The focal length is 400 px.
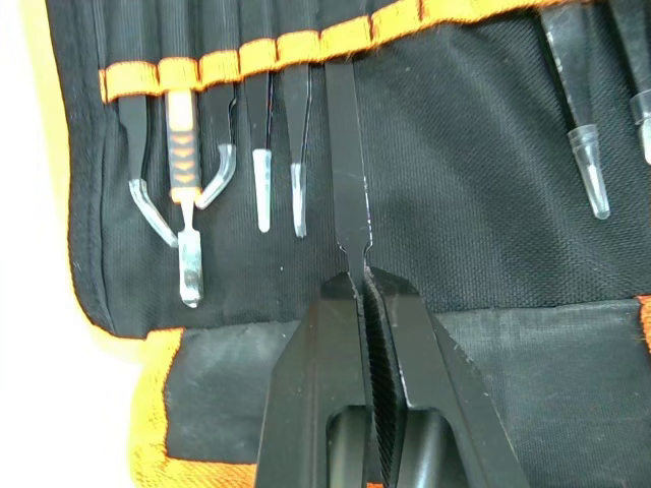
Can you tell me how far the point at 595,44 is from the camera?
0.113m

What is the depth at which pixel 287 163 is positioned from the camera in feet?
0.416

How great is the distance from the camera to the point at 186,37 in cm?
13.4

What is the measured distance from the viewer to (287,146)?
12.7cm

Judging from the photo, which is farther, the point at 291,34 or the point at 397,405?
the point at 291,34

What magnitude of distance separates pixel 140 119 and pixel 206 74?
2.7 cm

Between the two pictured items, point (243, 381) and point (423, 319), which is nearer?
point (423, 319)

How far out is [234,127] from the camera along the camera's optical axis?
134 millimetres

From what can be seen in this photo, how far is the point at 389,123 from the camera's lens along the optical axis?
12.2 cm

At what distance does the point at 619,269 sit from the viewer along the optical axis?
10.7 cm

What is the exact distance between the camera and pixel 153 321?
13.2 centimetres

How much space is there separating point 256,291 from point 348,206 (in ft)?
0.129

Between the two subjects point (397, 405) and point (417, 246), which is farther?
point (417, 246)

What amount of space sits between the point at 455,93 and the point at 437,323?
7.8 cm

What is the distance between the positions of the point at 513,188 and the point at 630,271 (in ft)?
0.123

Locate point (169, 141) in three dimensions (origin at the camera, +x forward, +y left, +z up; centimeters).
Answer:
(13.3, 5.2, 3.4)

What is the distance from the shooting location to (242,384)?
0.388 ft

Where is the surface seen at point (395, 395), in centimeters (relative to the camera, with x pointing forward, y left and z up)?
(6.2, -1.1, -2.4)

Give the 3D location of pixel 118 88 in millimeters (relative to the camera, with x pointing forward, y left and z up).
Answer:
(133, 69, 52)

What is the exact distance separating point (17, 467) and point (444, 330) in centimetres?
14.3

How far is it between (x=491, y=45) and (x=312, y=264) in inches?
3.35
